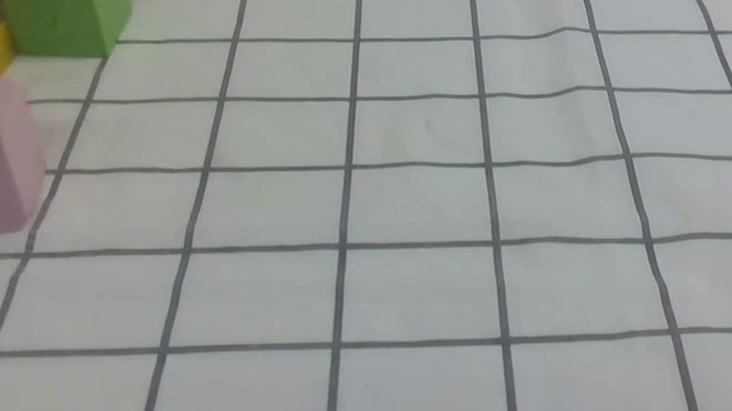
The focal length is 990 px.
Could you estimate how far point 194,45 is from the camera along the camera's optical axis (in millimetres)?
403

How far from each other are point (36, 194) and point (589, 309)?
0.180m

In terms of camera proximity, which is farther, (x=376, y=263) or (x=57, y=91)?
(x=57, y=91)

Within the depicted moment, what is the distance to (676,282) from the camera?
28.7 cm

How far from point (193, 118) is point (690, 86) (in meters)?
0.182

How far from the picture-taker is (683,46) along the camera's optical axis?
38.2 centimetres

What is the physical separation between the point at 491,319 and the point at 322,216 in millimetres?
69

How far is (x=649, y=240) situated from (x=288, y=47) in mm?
169

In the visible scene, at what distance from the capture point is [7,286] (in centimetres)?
30.6

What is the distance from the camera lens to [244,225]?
320 mm

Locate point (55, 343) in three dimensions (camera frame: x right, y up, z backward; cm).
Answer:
(-8.6, -3.9, -28.7)

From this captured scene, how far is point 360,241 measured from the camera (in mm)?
311

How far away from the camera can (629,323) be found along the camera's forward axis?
0.907ft

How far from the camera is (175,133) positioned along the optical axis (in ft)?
1.181

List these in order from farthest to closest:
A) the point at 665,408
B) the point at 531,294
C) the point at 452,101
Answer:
the point at 452,101 > the point at 531,294 > the point at 665,408

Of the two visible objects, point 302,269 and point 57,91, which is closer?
point 302,269

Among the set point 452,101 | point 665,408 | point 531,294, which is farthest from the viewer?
point 452,101

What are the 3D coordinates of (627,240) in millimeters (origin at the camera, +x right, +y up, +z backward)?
(81, -11, -302)

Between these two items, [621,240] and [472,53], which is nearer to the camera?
[621,240]

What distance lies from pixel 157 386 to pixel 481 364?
8.7 cm

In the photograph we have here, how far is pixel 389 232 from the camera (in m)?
0.312

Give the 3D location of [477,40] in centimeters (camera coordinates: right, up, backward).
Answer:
(4.4, 6.6, -39.5)

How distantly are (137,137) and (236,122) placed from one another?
0.112 ft
